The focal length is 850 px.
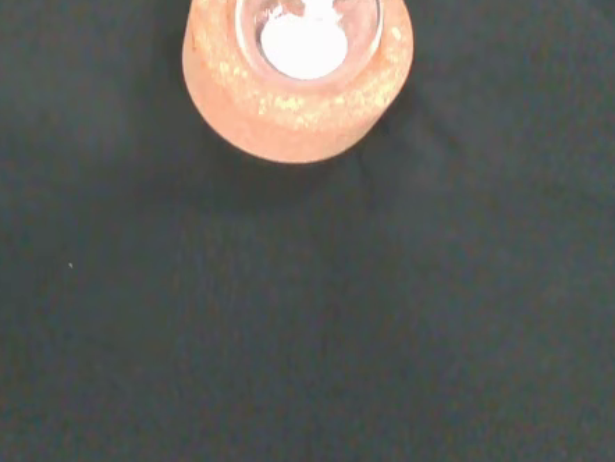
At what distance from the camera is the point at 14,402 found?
26.1 cm

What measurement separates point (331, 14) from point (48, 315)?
5.29 inches

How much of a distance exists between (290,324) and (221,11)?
10.9 cm

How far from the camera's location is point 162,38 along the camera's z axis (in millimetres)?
309

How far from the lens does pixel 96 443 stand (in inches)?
10.38

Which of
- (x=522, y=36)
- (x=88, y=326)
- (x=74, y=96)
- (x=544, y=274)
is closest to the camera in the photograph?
(x=88, y=326)

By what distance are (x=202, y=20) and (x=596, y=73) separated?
6.55 inches

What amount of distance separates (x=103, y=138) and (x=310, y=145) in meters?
0.072

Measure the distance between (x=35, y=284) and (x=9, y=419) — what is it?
4.3 cm

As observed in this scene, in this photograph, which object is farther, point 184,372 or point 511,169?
point 511,169

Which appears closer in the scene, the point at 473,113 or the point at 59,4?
the point at 59,4

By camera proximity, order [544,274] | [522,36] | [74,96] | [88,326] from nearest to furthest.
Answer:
[88,326], [74,96], [544,274], [522,36]

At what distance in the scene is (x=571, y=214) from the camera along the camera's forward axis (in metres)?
0.329

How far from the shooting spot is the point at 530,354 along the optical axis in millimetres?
308

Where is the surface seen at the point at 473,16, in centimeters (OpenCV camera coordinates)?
(6.7, -8.7, 34.5)

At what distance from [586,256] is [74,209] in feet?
0.615

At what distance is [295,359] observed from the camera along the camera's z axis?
28.7cm

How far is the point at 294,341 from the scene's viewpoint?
288mm

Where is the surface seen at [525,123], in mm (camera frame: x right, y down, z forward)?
(84, -42, 336)

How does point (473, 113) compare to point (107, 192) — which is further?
point (473, 113)

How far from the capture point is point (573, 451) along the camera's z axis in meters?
0.302

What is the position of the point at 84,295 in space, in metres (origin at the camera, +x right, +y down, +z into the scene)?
(-0.073, 0.021, 0.275)

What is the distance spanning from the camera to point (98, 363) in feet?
0.887
